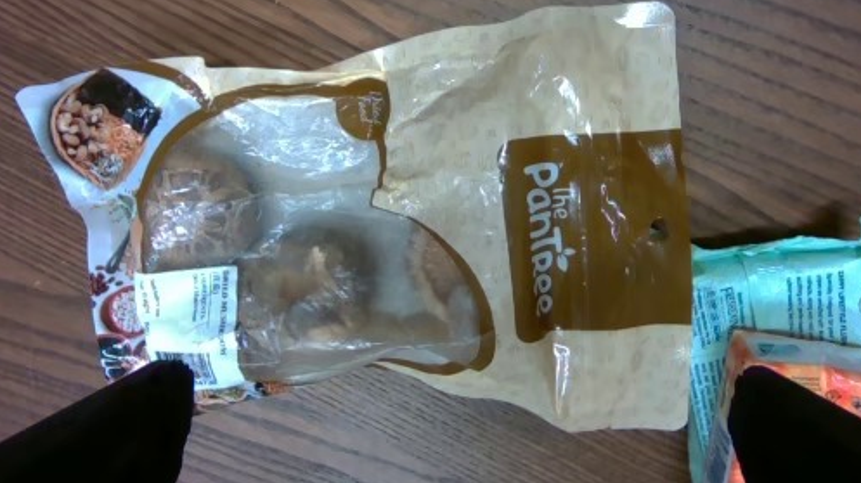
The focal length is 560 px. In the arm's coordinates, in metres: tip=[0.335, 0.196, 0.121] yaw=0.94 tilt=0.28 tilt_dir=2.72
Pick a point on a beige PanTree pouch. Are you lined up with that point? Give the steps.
Beige PanTree pouch: at (402, 208)
Spot straight below the gripper: (483, 245)
Error right in the picture ≈ -0.029 m
Error up in the picture ≈ 0.011 m
Picture right, in the arm's axes = (cos(yaw), sin(yaw)) = (cos(0.94), sin(0.94)) = (0.590, 0.808)
Picture up, in the arm's axes = (-sin(yaw), cos(yaw)) = (-0.808, 0.590)
Move = error right × picture right + error up × picture up = -0.029 × (0.590, 0.808) + 0.011 × (-0.808, 0.590) = (-0.026, -0.017) m
New position = tip + move = (0.335, 0.196) + (-0.026, -0.017) = (0.309, 0.179) m
Length of the move = √((-0.026)² + (-0.017)²) = 0.031 m
Lined up (within 0.02 m)? 0.031 ≥ 0.02, so no
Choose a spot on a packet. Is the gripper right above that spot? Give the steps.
Packet: at (799, 286)
Spot straight below the gripper: (483, 245)
Error right in the picture ≈ 0.104 m
Error up in the picture ≈ -0.012 m
Picture right, in the arm's axes = (cos(yaw), sin(yaw)) = (cos(0.94), sin(0.94)) = (0.590, 0.808)
Picture up, in the arm's axes = (-sin(yaw), cos(yaw)) = (-0.808, 0.590)
Move = error right × picture right + error up × picture up = 0.104 × (0.590, 0.808) + (-0.012) × (-0.808, 0.590) = (0.071, 0.077) m
New position = tip + move = (0.335, 0.196) + (0.071, 0.077) = (0.406, 0.273) m
Length of the move = √(0.071² + 0.077²) = 0.105 m
Lined up (within 0.02 m)? 0.105 ≥ 0.02, so no
